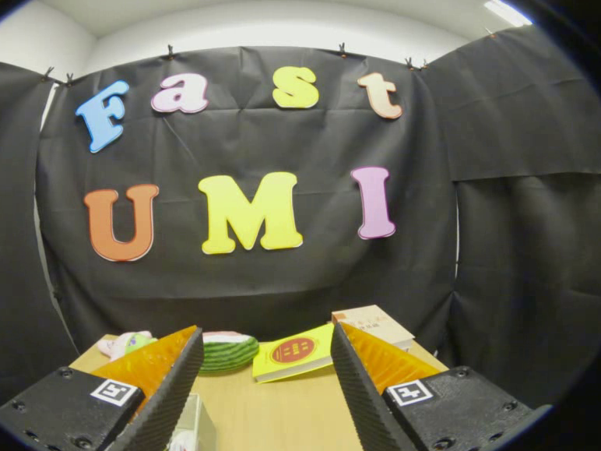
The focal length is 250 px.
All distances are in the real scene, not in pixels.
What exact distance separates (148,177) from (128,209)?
151mm

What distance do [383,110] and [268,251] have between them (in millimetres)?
829

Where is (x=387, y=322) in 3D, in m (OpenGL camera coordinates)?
(0.274, -0.334, -0.679)

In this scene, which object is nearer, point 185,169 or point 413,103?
point 185,169

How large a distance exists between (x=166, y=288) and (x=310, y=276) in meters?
0.51

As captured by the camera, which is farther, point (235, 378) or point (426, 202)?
point (426, 202)

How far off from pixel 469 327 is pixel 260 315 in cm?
96.4

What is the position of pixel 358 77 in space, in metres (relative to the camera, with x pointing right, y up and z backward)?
(0.292, 0.772, -0.934)

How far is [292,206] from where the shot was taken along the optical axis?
866mm

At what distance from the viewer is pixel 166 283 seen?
0.76 meters

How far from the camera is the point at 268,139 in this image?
2.780ft

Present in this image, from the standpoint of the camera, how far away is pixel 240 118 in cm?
82.3

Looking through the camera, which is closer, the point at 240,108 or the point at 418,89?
the point at 240,108

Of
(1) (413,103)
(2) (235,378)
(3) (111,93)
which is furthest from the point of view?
(1) (413,103)

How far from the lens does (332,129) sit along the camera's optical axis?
2.943ft

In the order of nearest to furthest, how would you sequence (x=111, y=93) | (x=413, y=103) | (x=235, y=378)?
(x=235, y=378) < (x=111, y=93) < (x=413, y=103)

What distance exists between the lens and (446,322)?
1.01 meters

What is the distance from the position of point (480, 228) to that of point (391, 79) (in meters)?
0.88

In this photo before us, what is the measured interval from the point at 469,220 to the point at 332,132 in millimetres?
734

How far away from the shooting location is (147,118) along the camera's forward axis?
740 mm

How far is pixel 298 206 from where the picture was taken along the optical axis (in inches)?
34.27

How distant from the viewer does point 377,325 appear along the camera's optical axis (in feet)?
2.18

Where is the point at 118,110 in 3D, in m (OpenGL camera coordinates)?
(-0.705, 0.542, -0.700)
